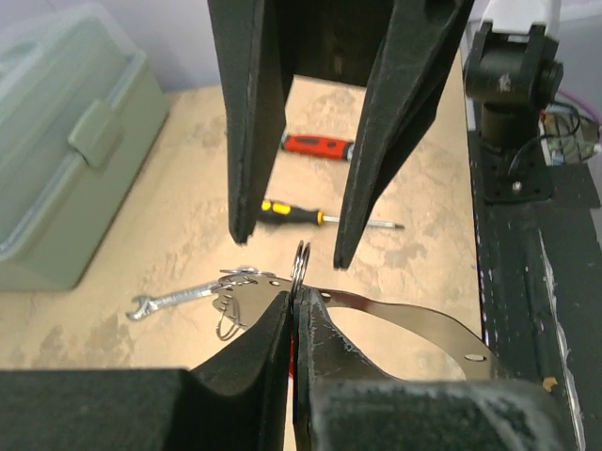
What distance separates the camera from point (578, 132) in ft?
1.502

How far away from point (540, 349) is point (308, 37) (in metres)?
0.333

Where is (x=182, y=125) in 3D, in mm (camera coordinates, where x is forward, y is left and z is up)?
(748, 216, 182)

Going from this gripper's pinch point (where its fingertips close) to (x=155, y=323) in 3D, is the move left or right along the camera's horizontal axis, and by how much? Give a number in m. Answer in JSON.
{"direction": "left", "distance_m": 0.174}

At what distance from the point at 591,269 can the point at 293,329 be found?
0.368 meters

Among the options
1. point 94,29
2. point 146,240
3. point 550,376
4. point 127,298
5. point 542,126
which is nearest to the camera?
point 550,376

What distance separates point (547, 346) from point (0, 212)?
0.594 meters

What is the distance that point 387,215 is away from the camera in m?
0.485

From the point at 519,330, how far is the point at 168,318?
15.07 inches

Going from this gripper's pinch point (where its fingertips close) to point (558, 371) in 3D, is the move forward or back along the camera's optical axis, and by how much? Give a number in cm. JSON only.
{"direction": "forward", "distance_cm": 17.7}

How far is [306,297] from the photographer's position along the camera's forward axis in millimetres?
136

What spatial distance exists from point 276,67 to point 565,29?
2.149 feet

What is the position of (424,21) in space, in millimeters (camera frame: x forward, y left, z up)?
(103, -32, 53)

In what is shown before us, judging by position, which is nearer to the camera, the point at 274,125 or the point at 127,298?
the point at 274,125

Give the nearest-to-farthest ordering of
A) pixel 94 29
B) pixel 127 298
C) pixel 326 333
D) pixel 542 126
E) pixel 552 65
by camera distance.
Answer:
pixel 326 333, pixel 552 65, pixel 542 126, pixel 127 298, pixel 94 29

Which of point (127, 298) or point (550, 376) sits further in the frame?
point (127, 298)

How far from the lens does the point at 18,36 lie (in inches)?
25.40

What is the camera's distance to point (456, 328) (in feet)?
1.189

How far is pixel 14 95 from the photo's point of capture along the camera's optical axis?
515 millimetres

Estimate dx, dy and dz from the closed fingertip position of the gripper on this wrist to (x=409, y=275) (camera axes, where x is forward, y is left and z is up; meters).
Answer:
(0.280, -0.117, -0.029)

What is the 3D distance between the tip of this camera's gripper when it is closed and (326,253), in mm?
332

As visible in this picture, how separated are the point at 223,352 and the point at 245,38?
0.083m

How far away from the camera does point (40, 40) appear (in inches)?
23.52

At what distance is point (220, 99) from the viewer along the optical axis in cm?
76.6

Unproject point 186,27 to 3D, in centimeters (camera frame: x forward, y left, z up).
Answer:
(77.1, 21.4, 37.2)

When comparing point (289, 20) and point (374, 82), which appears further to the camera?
point (289, 20)

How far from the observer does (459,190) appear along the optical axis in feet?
1.557
